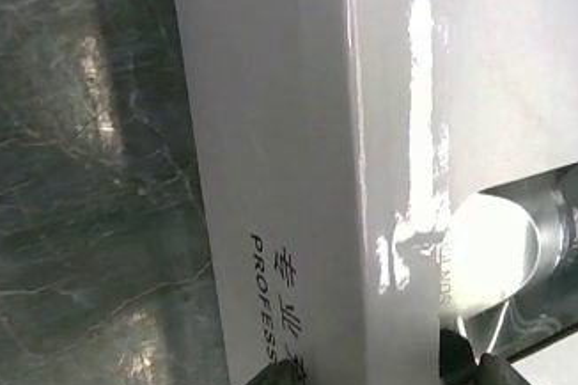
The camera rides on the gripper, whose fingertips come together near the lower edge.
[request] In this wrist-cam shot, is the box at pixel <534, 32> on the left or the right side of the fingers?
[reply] Right, that's it.
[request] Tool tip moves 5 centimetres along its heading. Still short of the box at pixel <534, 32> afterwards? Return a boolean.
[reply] False
